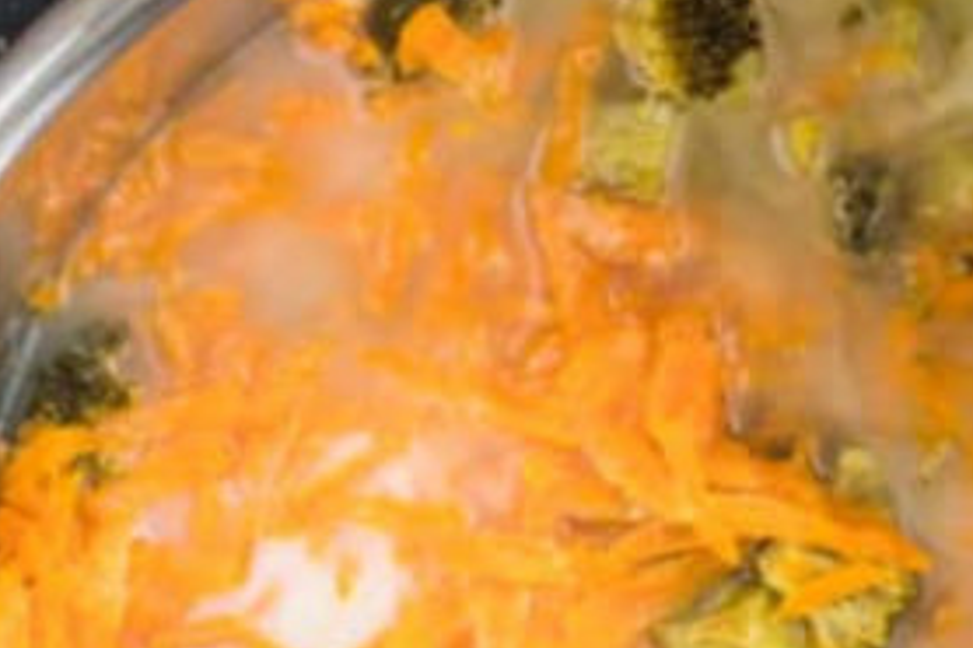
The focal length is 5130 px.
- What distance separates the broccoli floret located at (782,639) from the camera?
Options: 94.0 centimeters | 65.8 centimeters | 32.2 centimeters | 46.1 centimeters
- 65.8 centimeters
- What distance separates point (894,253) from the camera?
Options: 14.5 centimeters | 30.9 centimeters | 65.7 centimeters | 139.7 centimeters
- 65.7 centimeters
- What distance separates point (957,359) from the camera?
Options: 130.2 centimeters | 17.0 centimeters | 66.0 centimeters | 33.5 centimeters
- 66.0 centimeters
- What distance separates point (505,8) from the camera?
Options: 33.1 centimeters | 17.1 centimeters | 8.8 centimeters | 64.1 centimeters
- 64.1 centimeters
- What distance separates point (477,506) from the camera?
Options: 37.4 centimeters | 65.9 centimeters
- 65.9 centimeters
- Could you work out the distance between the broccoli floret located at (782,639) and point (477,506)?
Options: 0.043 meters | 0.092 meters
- 0.043 meters
